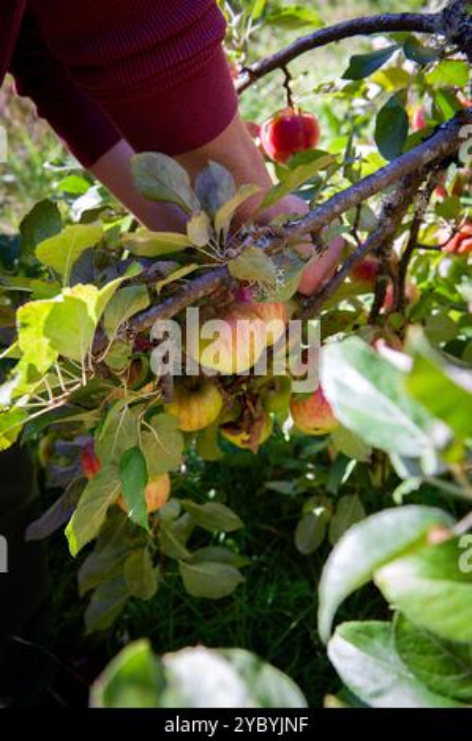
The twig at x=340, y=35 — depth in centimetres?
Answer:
The z-distance from the camera to the twig at x=340, y=35 is 122.1 centimeters.
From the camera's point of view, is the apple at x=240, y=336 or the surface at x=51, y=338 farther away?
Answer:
Between the surface at x=51, y=338 and the apple at x=240, y=336, the more distant from the lens is the apple at x=240, y=336.
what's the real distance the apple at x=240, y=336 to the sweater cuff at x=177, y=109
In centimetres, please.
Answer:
The actual distance between the apple at x=240, y=336 and the sweater cuff at x=177, y=109 is close to 19.0 centimeters.
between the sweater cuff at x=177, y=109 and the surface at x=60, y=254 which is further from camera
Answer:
Between the sweater cuff at x=177, y=109 and the surface at x=60, y=254, the more distant from the lens is the sweater cuff at x=177, y=109.
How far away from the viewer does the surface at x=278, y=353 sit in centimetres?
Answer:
The surface at x=278, y=353 lies at roughly 111.0 centimeters from the camera.
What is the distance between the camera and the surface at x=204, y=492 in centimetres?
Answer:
The camera is separated from the surface at x=204, y=492 by 167.1 centimeters.
